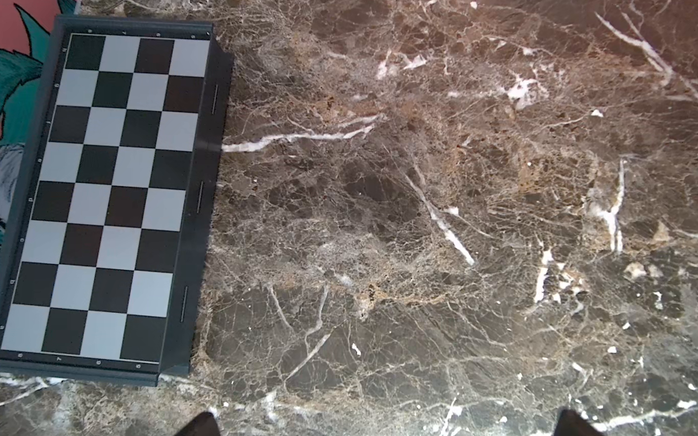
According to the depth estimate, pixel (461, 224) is 0.262 m from the camera.
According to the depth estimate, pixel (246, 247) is 0.281 m from the camera.
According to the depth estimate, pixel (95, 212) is 0.262 m from the camera.
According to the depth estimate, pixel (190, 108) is 0.270 m from the camera.
